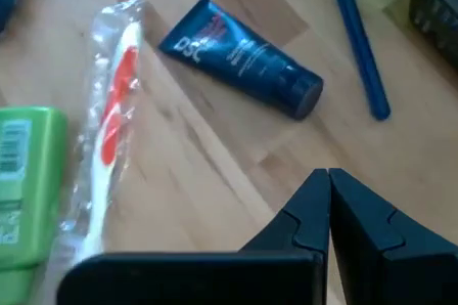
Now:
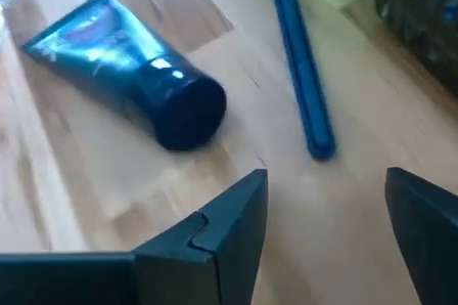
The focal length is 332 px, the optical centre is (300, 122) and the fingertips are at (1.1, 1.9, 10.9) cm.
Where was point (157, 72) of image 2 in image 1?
[291, 76]
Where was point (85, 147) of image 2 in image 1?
[226, 119]
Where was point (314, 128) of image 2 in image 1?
[378, 102]
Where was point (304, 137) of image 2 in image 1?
[369, 106]
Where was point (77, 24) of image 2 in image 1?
[197, 28]
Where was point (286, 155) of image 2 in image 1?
[358, 118]
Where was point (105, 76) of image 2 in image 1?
[250, 77]
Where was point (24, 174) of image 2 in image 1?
[193, 138]
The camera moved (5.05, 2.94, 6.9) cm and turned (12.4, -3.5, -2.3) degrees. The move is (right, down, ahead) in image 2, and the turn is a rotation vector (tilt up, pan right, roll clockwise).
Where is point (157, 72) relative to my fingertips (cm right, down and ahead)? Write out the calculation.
Match in image 1: (291, 76)
Lens distortion: small
With the camera's turn undone = (291, 76) rotated by (-12.4, 3.5, 2.3) degrees = (312, 148)
Parallax in x = 312 − 157 = 155 px
Pixels from centre = 312 − 300 = 12 px
Depth = (focal length × move right − pixels from centre × move ahead) ÷ parallax = (332 × 5.05 − 12 × 6.9) ÷ 155 = (1676.6 − 82.8) ÷ 155 = 1593.8 ÷ 155 = 10.3 cm
Right of the camera = (x − centre x) × depth ÷ focal length = (157 − 300) × 10.3 ÷ 332 = -4.4 cm
Down from the camera = (y − centre y) × depth ÷ focal length = (72 − 122) × 10.3 ÷ 332 = -1.6 cm
From the fingertips = (right, down, depth) − fingertips = (-4.4, -1.6, 10.3) − (1.1, 1.9, 10.9) = (-5.5, -3.5, -0.6) cm
Between the fingers? no
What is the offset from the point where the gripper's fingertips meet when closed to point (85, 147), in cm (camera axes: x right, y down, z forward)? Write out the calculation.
Match in image 1: (226, 119)
Lens distortion: small
With the camera's turn undone = (226, 119) rotated by (-12.4, 3.5, 2.3) degrees = (245, 189)
Parallax in x = 245 − 85 = 160 px
Pixels from centre = 245 − 300 = -55 px
Depth = (focal length × move right − pixels from centre × move ahead) ÷ parallax = (332 × 5.05 − (-55) × 6.9) ÷ 160 = (1676.6 − (-379.5)) ÷ 160 = 2056.1 ÷ 160 = 12.9 cm
Right of the camera = (x − centre x) × depth ÷ focal length = (85 − 300) × 12.9 ÷ 332 = -8.4 cm
Down from the camera = (y − centre y) × depth ÷ focal length = (147 − 122) × 12.9 ÷ 332 = 1.0 cm
From the fingertips = (right, down, depth) − fingertips = (-8.4, 1.0, 12.9) − (1.1, 1.9, 10.9) = (-9.5, -0.9, 2.0) cm
Between the fingers? no
